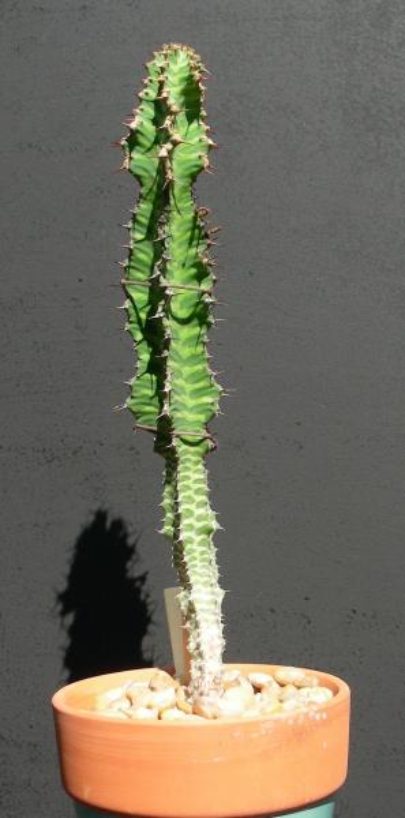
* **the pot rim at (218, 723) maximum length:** 12.6 cm.
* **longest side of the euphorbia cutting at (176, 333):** 27.2 cm.
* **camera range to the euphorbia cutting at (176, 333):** 70.2 cm.
